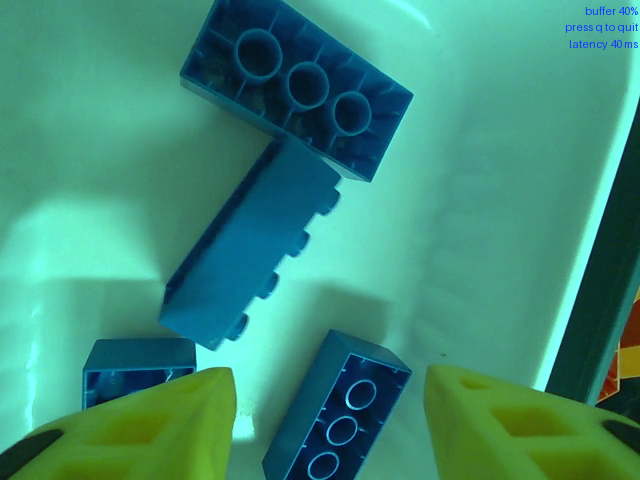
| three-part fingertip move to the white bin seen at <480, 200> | 5.6 cm right / 2.3 cm up / 6.6 cm forward. |
